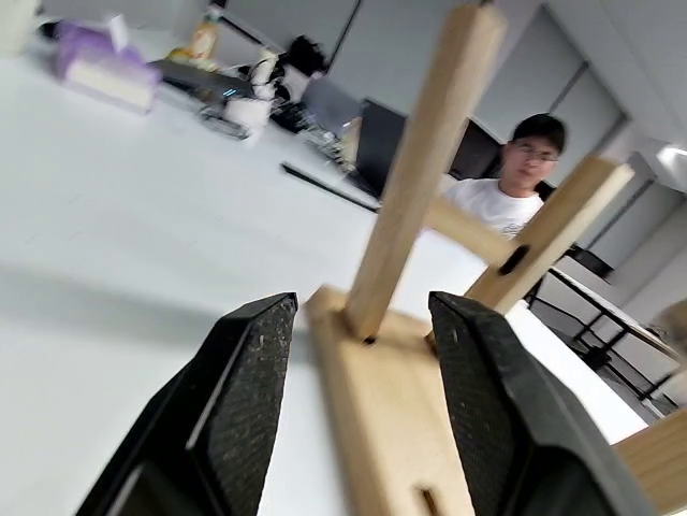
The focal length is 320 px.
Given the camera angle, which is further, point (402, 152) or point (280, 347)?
point (402, 152)

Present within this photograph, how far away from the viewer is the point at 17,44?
1.204 ft

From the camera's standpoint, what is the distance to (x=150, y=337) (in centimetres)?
17.3

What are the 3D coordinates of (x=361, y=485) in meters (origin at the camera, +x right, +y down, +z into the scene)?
(0.003, 0.099, 0.157)

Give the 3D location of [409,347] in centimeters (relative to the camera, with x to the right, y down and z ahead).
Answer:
(4.6, 5.7, 27.2)

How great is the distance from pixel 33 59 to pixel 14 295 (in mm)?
459

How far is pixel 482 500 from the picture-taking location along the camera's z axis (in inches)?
2.64

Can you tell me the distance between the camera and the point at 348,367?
8.11 inches

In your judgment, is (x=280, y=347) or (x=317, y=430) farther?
(x=317, y=430)

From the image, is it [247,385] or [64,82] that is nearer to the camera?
[247,385]

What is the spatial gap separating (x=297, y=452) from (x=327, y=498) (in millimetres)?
25

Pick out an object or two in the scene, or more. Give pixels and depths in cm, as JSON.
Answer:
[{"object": "board", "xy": [375, 418], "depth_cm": 18.2}]

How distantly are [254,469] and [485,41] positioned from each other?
0.695 feet

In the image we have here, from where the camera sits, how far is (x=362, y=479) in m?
0.16

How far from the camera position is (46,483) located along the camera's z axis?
0.10 m

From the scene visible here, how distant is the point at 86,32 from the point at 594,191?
593mm

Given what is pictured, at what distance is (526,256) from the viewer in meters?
0.24

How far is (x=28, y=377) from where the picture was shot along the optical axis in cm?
12.5
